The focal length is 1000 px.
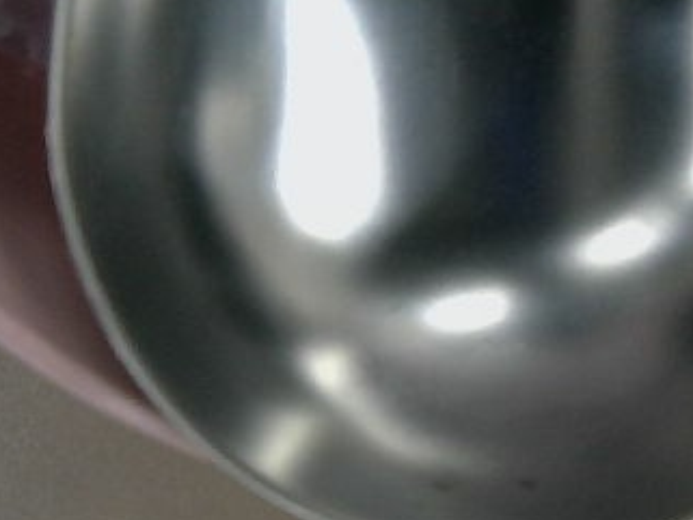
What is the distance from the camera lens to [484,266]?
0.366ft

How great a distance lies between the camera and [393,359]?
109mm

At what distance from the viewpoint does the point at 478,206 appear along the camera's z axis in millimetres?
112

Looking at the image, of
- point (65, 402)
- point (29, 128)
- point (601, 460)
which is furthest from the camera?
point (65, 402)

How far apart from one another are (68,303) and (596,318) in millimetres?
61

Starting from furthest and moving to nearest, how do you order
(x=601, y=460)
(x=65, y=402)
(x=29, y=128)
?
(x=65, y=402) > (x=29, y=128) > (x=601, y=460)

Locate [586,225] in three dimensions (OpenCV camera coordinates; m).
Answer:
(0.027, -0.004, 0.111)

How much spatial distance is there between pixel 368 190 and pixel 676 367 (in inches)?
1.55

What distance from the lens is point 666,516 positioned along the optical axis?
0.101 m

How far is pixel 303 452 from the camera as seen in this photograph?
10.4 cm

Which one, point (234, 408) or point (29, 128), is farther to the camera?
point (29, 128)

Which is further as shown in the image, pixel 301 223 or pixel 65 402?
pixel 65 402

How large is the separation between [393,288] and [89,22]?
0.143 feet

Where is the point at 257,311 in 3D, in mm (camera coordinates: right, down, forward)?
(-10, 6, 109)

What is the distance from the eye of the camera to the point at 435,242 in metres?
0.112

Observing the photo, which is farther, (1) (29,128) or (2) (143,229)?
(1) (29,128)

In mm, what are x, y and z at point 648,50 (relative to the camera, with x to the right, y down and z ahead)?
(34, -23, 112)

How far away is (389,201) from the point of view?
0.113 meters

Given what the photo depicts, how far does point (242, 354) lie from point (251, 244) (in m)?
0.013

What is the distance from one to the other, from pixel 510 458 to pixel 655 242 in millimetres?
29

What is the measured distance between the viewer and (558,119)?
0.112 meters

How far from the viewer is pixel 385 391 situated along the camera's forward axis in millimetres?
108
